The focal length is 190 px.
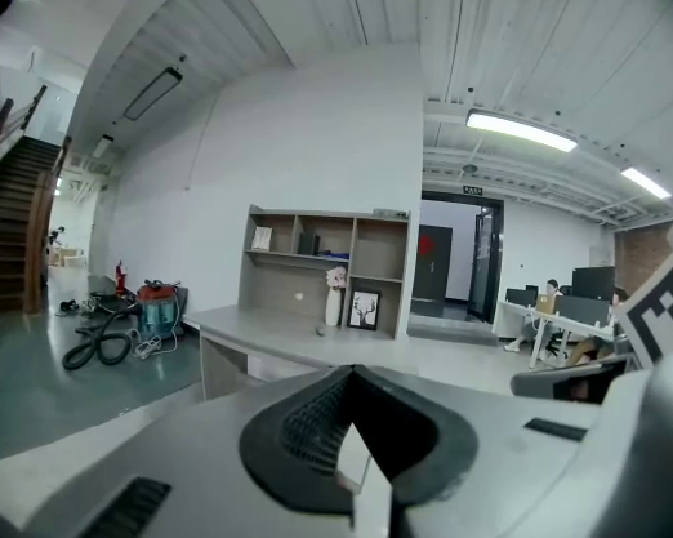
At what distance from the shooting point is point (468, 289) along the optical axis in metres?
3.607

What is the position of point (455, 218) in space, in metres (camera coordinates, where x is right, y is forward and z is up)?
(2.568, 3.703, 1.097)

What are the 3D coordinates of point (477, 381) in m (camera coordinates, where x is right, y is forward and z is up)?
(1.487, 1.593, -1.194)

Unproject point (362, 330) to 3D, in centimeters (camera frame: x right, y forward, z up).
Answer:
(13.3, 94.8, -31.5)

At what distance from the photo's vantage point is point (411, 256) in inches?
37.48

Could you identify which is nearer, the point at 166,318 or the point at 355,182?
the point at 355,182

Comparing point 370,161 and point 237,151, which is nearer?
point 370,161

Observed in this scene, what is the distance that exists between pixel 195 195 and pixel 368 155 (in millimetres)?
1509

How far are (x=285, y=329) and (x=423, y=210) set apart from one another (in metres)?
4.003

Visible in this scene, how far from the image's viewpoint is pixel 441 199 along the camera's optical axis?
333.7 cm

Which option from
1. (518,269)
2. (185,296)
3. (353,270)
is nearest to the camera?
(353,270)

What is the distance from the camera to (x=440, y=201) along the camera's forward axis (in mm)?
3761

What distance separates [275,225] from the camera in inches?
45.56

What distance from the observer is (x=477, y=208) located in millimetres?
3582

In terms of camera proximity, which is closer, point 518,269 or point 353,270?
point 353,270

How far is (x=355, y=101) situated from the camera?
3.490 ft

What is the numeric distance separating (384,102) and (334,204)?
30.89 inches

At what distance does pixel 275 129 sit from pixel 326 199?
0.761m

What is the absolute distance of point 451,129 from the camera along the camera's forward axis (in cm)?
187.3

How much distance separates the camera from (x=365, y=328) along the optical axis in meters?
0.971

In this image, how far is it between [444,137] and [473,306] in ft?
10.646

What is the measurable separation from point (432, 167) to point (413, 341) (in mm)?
2902

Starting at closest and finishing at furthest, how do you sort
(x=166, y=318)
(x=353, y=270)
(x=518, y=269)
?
(x=353, y=270)
(x=166, y=318)
(x=518, y=269)
